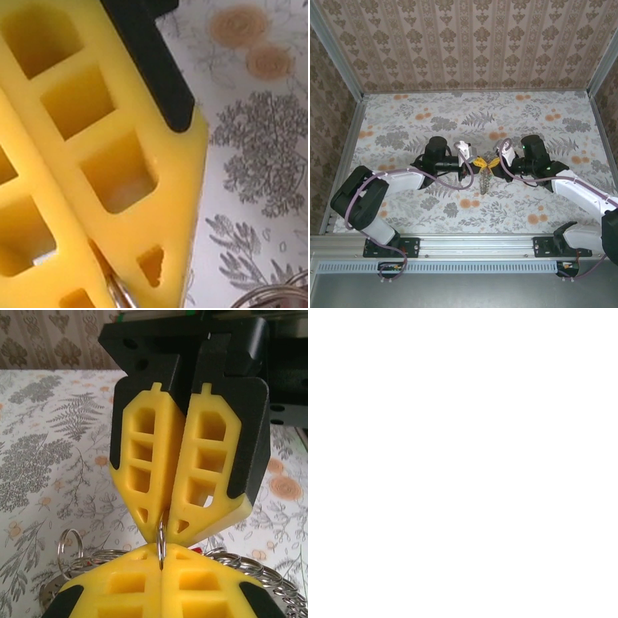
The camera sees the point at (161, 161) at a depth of 8.2 cm.
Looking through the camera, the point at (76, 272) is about 8.0 cm away.
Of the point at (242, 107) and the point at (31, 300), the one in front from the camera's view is the point at (31, 300).
